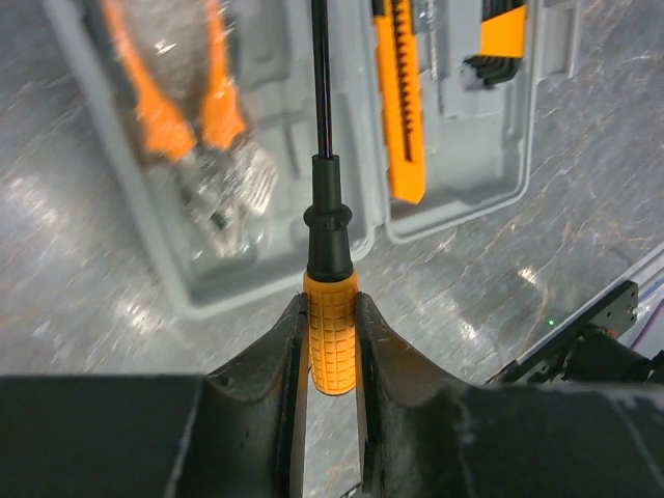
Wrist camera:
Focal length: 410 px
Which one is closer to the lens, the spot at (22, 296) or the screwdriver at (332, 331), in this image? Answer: The screwdriver at (332, 331).
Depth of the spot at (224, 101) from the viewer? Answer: About 180 mm.
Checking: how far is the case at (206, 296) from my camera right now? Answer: About 220 mm.
